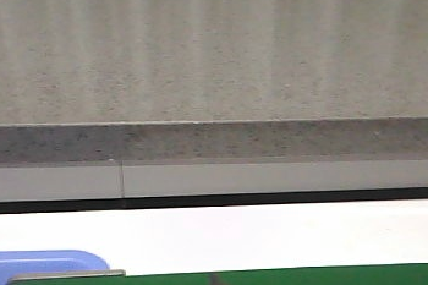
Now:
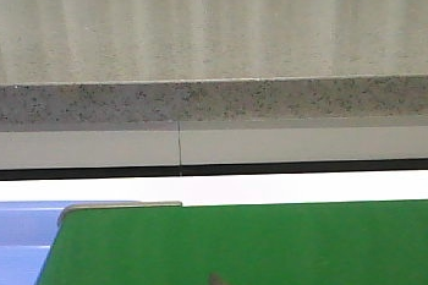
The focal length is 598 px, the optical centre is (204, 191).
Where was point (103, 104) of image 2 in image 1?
[44, 144]
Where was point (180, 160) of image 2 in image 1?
[122, 193]
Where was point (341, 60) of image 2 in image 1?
[276, 97]
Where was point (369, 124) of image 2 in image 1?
[302, 160]
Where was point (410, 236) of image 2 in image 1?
out of view
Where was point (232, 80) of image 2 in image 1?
[172, 122]
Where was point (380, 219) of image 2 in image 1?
out of view
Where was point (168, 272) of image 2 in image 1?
out of view
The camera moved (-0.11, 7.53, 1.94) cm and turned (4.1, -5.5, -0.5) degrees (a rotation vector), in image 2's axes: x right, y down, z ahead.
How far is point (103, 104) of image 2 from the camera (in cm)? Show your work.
In image 1: (44, 144)
Lens distortion: small
Without the rotation = (44, 144) rotated by (-4.1, 5.5, 0.5) degrees = (105, 186)
Shift in y = 186 - 104 = 82 px
Pixels from centre = 186 - 191 = -5 px
Depth = (focal length * move down - pixels from centre * move ahead) / shift = (598 * 7.53 - (-5) * 1.94) / 82 = (4502.94 - (-9.7)) / 82 = 4512.64 / 82 = 55.0 cm
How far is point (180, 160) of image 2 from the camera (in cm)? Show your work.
In image 1: (122, 193)
Lens distortion: small
Without the rotation = (122, 193) rotated by (-4.1, 5.5, 0.5) degrees = (180, 235)
Shift in y = 235 - 160 = 75 px
Pixels from centre = 235 - 191 = 44 px
Depth = (focal length * move down - pixels from centre * move ahead) / shift = (598 * 7.53 - 44 * 1.94) / 75 = (4502.94 - 85.36) / 75 = 4417.58 / 75 = 58.9 cm
